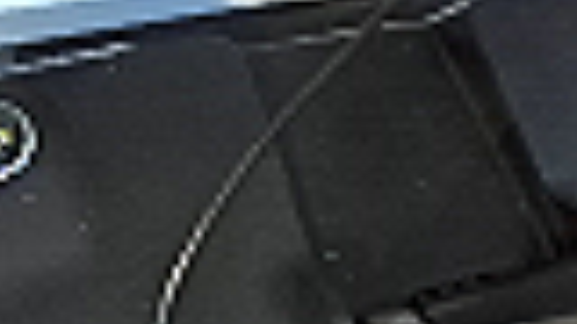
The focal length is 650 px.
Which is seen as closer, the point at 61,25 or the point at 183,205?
the point at 183,205

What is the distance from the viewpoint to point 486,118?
537mm

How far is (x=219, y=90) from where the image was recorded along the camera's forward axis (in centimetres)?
49.1

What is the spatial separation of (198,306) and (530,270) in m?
0.21

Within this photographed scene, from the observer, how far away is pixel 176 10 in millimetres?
783

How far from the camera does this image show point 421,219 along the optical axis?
0.49 meters

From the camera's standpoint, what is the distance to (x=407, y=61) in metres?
0.57

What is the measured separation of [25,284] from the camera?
0.41 metres

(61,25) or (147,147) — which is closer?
(147,147)

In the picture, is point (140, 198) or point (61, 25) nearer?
point (140, 198)

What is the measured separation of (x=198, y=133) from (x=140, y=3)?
329mm

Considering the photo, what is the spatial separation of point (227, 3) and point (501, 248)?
18.33 inches

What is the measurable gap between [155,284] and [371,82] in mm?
253

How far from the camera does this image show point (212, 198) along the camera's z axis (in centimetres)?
45.0

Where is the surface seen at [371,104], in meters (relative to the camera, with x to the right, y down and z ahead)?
(0.070, -0.048, 0.545)

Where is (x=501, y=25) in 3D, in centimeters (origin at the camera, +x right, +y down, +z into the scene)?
(18.2, -11.8, 55.0)

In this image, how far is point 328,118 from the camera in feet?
1.75

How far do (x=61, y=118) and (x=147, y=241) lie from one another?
0.10 m

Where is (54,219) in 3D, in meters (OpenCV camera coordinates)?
(-0.144, 0.038, 0.432)

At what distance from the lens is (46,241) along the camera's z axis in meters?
0.43

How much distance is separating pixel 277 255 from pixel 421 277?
0.11 metres
